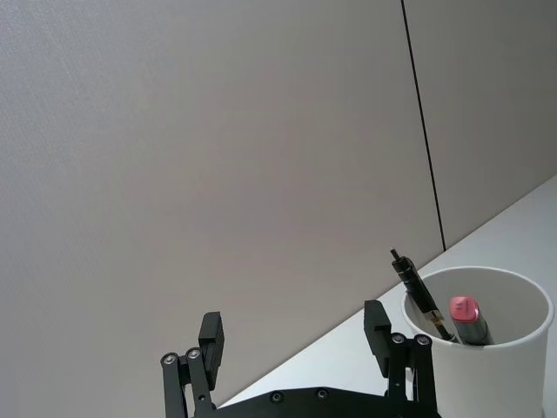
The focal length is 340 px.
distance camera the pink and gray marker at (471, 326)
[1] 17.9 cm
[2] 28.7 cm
1

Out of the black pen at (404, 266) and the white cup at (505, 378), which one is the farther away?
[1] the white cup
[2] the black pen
2

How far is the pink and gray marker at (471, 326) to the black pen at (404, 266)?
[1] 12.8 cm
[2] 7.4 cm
2

